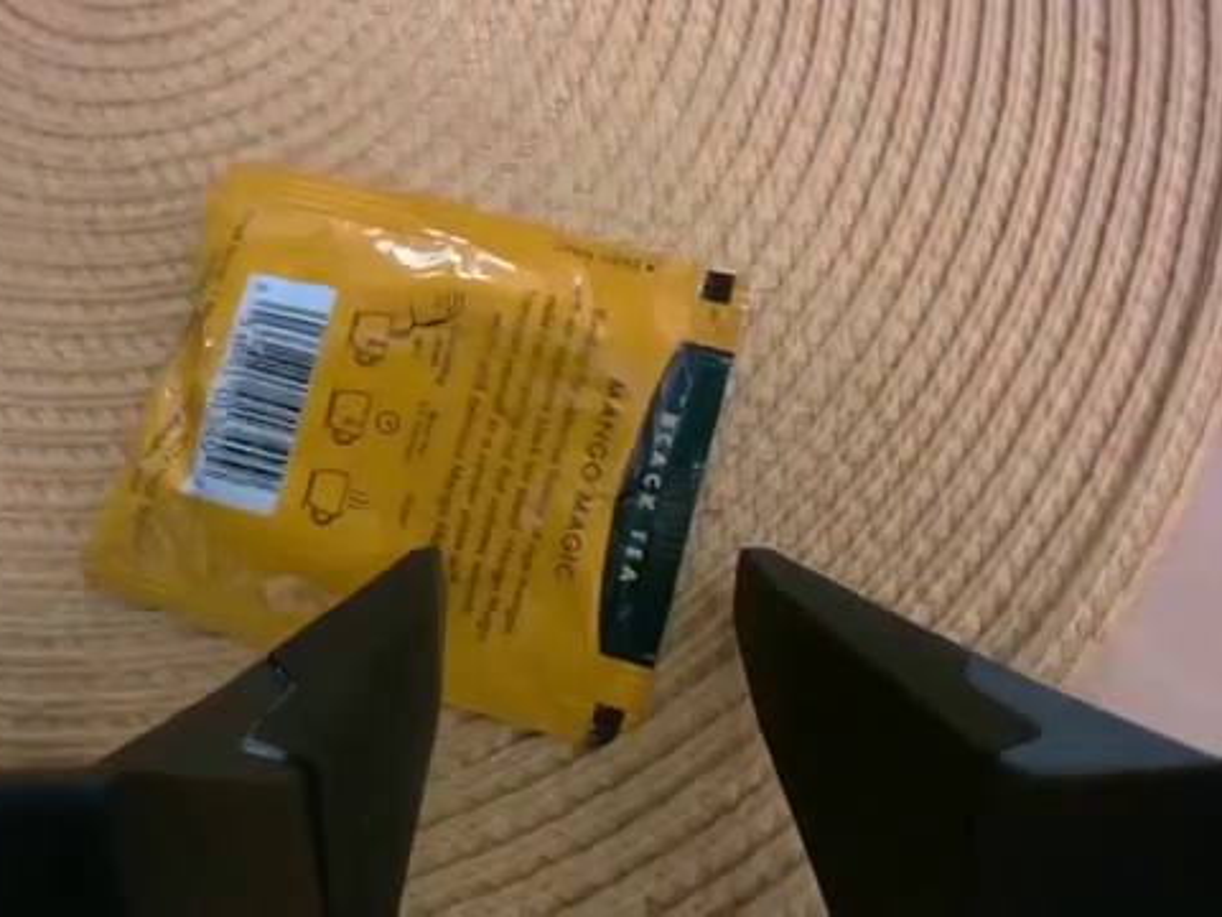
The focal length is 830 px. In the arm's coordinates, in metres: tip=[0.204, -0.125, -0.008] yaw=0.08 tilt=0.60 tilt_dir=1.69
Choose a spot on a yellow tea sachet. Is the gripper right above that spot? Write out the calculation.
Yellow tea sachet: at (418, 439)
Spot straight below the gripper: (607, 597)
Error right in the picture ≈ -0.024 m
Error up in the picture ≈ 0.020 m
Picture right, in the arm's axes = (cos(yaw), sin(yaw)) = (cos(0.08), sin(0.08)) = (0.997, 0.080)
Picture up, in the arm's axes = (-sin(yaw), cos(yaw)) = (-0.080, 0.997)
Move = error right × picture right + error up × picture up = -0.024 × (0.997, 0.080) + 0.020 × (-0.080, 0.997) = (-0.026, 0.018) m
Target = tip + move = (0.204, -0.125) + (-0.026, 0.018) = (0.178, -0.107) m
Distance to move = √((-0.026)² + 0.018²) = 0.032 m
Lined up (within 0.02 m)? 0.032 ≥ 0.02, so no
